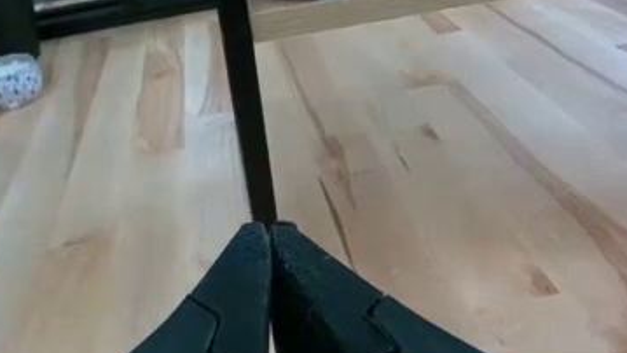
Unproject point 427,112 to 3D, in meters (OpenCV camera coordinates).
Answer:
(0.081, -0.047, 0.433)

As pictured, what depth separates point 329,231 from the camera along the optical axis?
33.2 cm

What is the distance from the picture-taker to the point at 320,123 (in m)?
0.435

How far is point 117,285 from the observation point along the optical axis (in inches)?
12.07

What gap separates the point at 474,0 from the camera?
226 millimetres

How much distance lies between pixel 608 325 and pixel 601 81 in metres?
0.239

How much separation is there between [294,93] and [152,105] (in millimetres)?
124

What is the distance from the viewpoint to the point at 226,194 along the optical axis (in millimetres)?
369

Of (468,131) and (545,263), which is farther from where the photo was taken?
(468,131)

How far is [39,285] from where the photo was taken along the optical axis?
1.012 feet

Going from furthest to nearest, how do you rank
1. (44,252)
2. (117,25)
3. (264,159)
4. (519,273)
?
(117,25), (44,252), (519,273), (264,159)

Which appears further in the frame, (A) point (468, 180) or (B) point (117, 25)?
(B) point (117, 25)

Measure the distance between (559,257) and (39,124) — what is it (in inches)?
16.15

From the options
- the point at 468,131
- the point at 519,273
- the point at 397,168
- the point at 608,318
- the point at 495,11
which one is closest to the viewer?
the point at 608,318

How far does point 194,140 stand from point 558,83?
0.275 m

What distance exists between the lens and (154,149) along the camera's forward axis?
1.389ft

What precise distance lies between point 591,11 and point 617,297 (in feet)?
1.192

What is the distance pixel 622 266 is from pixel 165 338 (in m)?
0.284

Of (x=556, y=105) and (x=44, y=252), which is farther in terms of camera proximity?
(x=556, y=105)

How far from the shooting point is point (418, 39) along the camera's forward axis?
543 mm

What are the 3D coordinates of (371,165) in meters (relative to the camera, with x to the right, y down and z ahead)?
(0.036, -0.008, 0.384)

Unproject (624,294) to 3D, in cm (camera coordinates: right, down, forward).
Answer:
(13.8, 5.3, 28.2)

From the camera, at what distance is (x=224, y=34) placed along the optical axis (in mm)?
208
